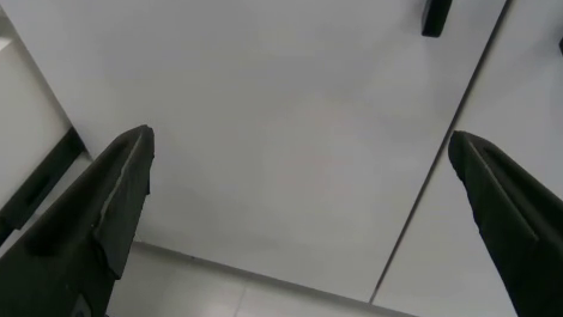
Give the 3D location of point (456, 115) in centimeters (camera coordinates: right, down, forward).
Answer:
(13.1, -3.2, 29.3)

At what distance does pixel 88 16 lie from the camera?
316 mm

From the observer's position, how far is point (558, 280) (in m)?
0.079

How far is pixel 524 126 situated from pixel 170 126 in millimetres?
310

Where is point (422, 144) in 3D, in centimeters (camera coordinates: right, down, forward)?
(11.5, -1.2, 32.3)

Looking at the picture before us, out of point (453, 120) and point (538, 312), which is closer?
point (538, 312)

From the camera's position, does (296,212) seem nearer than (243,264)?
Yes

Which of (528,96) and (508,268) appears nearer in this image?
(508,268)

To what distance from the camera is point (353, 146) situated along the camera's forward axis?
1.143 ft

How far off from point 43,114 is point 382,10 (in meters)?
0.397

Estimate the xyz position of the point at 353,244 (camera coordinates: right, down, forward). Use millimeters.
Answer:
(87, 103, 475)

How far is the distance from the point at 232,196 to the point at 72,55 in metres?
0.226

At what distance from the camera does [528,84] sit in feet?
0.846

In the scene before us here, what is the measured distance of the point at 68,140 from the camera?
19.13 inches

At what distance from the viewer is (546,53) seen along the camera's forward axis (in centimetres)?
23.9

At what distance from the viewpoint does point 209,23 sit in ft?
0.954

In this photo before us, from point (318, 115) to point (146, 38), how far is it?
0.155 m

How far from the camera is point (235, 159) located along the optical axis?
0.412 m

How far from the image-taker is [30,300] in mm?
66

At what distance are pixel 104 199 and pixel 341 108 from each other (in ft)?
0.820

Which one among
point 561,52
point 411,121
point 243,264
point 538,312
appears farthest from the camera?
point 243,264

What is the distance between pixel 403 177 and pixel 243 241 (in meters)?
0.271

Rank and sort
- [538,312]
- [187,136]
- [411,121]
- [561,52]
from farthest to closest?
[187,136]
[411,121]
[561,52]
[538,312]
